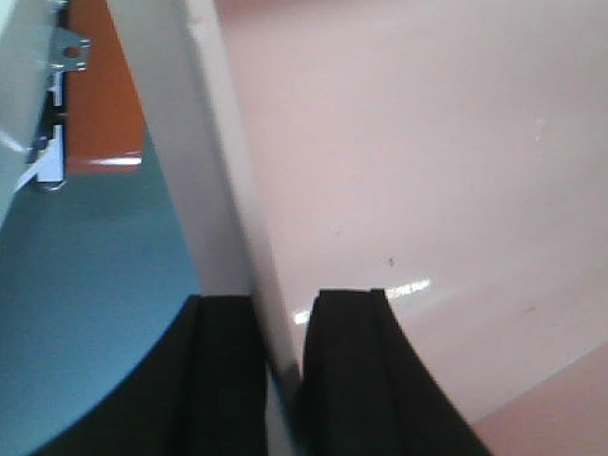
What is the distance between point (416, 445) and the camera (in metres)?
0.075

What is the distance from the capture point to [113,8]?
0.153 meters

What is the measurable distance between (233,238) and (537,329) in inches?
7.29

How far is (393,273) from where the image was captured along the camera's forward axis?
214mm

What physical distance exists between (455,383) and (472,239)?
0.198ft

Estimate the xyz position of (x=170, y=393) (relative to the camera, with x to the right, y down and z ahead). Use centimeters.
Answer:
(-1.7, 2.1, 8.2)

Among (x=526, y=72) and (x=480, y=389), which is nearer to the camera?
(x=526, y=72)

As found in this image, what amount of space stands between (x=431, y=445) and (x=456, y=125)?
0.156 metres

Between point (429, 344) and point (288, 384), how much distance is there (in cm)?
14.3

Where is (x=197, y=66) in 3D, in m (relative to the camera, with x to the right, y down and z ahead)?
(-0.018, -0.027, 0.101)

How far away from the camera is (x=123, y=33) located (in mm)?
151

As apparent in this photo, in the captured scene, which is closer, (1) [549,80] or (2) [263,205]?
(2) [263,205]

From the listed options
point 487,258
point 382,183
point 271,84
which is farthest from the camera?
point 487,258

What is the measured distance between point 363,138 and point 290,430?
0.376 ft

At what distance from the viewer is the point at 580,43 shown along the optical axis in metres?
0.240

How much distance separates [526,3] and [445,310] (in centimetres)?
11.5

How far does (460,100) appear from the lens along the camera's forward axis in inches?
8.38

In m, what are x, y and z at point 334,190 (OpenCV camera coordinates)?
(0.010, -0.012, 0.196)

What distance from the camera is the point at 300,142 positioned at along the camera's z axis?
0.613 feet

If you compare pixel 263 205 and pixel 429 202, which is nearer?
pixel 263 205

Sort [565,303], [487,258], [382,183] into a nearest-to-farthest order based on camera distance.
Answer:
[382,183], [487,258], [565,303]

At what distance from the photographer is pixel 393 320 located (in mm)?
102

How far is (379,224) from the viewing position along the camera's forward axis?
0.207 metres
